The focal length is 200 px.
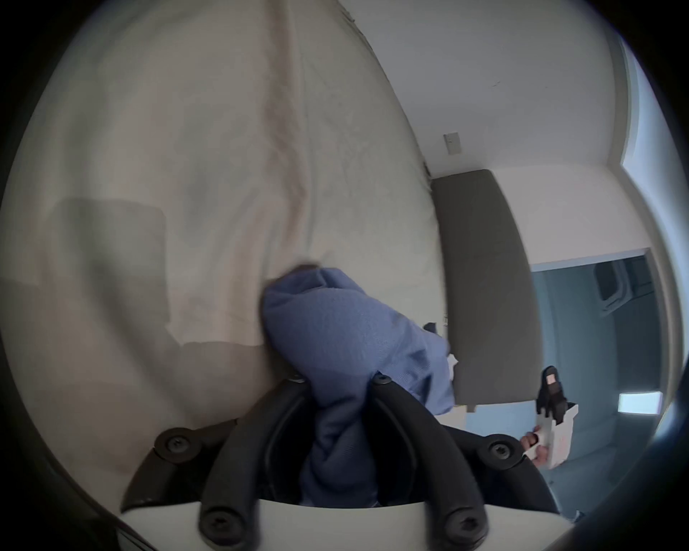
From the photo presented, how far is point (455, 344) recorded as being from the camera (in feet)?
2.743

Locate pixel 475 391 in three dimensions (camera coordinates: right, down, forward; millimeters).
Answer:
(581, 514, 694)

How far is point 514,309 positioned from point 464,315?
254 mm

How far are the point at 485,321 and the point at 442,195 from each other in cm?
87.7

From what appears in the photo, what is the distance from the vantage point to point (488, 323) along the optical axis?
0.779m

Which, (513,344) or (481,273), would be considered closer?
(513,344)

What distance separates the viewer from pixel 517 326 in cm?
69.1

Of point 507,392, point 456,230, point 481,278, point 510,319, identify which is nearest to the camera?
point 507,392

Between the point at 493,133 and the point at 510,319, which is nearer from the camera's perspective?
the point at 510,319

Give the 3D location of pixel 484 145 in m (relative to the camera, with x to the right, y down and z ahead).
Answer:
(0.955, -0.898, 0.989)

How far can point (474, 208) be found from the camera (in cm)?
104.4

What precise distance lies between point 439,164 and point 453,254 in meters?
0.735

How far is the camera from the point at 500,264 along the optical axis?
840 mm

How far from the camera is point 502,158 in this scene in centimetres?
101.4

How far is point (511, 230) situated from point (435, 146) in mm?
748

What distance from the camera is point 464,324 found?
0.849 meters

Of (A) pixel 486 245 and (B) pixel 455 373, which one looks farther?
(A) pixel 486 245

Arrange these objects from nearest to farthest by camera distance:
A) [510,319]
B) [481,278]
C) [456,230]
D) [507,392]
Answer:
[507,392] < [510,319] < [481,278] < [456,230]

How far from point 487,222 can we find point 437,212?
0.328 m

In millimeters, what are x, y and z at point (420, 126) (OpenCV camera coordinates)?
(482, -961, 1014)

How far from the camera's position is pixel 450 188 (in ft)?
3.947

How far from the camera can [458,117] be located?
0.882 metres

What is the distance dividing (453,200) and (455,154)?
36.9cm
